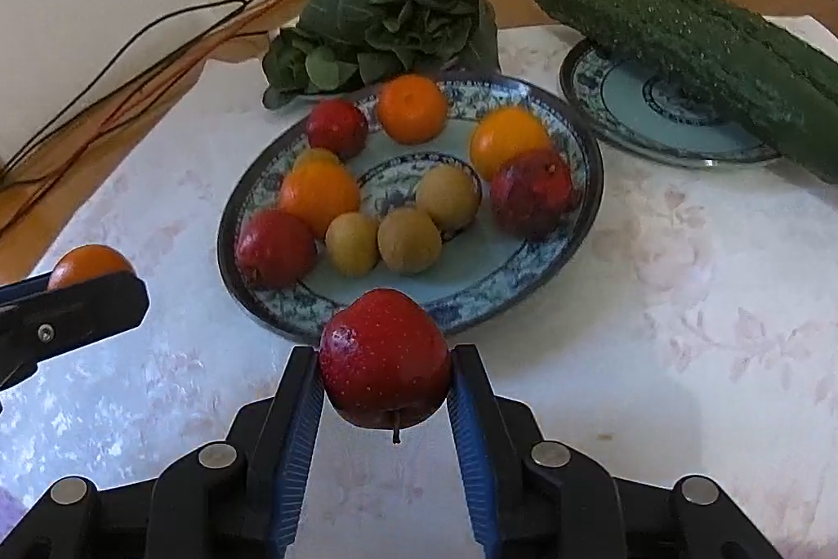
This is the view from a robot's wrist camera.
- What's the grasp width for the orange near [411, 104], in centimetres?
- 3.6 centimetres.
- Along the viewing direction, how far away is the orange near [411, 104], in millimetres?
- 241 millimetres.
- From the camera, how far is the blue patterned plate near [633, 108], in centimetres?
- 23.4 centimetres.
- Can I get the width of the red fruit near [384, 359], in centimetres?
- 2.9 centimetres.
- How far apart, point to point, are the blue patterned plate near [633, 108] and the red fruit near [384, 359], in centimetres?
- 20.3 centimetres.
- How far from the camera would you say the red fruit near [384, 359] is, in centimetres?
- 10.5 centimetres.
